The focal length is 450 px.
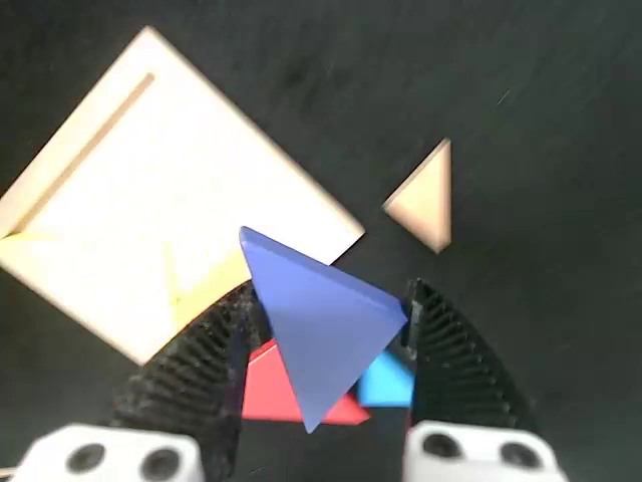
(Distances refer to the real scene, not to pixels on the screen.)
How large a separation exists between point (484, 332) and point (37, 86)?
23.6cm

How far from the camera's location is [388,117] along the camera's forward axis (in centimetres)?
19.8

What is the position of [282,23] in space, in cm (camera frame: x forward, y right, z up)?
(18.3, -1.3, 8.4)

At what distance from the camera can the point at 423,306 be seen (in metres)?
0.12

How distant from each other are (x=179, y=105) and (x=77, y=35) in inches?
1.79

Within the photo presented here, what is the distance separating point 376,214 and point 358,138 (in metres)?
0.04

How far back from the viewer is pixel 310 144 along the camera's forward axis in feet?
0.65

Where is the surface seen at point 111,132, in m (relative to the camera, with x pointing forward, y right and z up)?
(0.190, -0.084, 0.042)

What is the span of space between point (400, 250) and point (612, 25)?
130 millimetres

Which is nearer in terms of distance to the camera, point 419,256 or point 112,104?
point 112,104

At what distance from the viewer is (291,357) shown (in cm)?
12.6

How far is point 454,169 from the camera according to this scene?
208 millimetres

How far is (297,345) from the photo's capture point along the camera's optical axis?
12.4 centimetres

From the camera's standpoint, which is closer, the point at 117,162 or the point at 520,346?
the point at 117,162

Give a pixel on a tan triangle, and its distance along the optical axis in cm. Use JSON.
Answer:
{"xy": [426, 196], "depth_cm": 21.1}

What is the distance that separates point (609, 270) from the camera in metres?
0.23

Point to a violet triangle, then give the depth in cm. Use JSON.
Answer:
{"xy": [316, 321], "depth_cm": 12.0}

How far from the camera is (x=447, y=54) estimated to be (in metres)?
0.19
